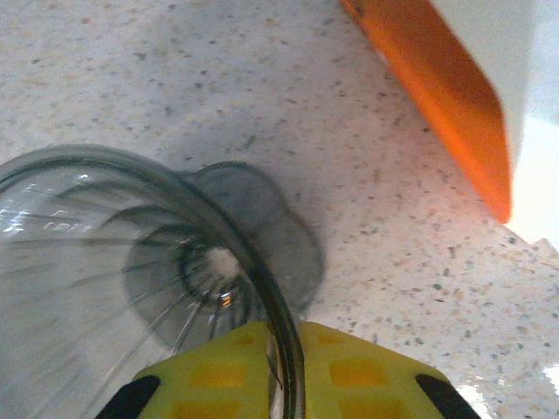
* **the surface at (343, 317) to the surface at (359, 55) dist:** 4 inches
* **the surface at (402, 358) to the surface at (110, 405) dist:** 2 inches
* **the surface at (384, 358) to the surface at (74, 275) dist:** 5 inches
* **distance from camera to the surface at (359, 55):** 6 inches
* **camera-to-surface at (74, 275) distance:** 5 inches
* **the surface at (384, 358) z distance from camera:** 3 inches
